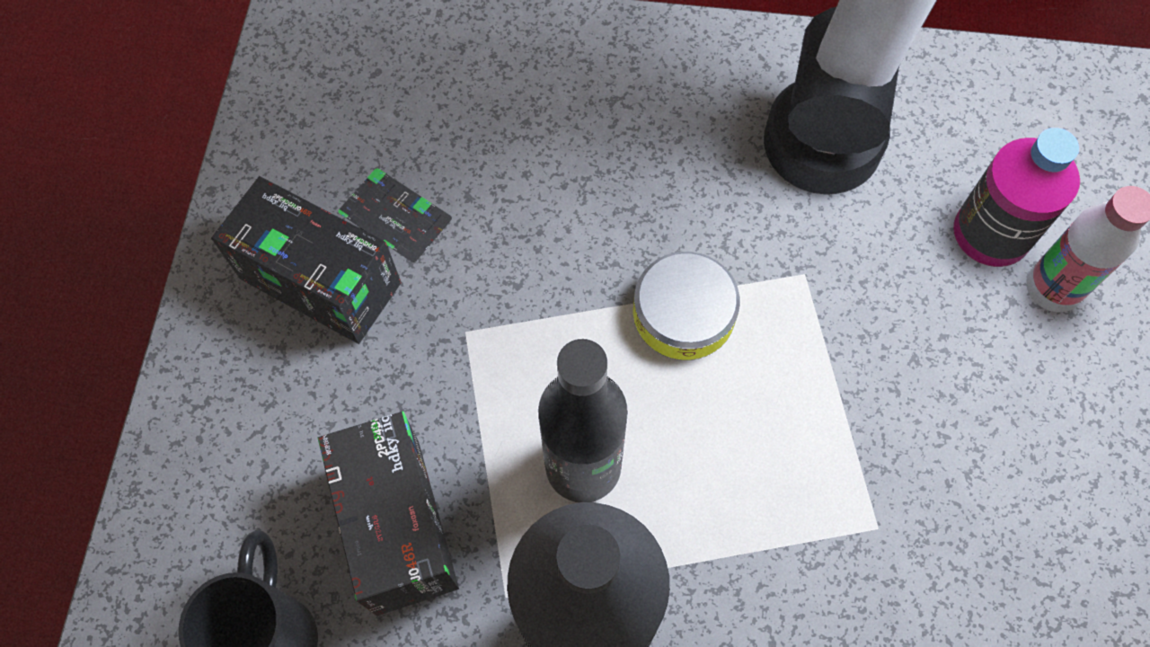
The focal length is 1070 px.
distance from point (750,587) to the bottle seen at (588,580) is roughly 33.7 cm
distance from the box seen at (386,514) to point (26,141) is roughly 151.4 cm
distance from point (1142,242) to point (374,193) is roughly 65.9 cm
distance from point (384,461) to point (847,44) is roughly 45.1 cm
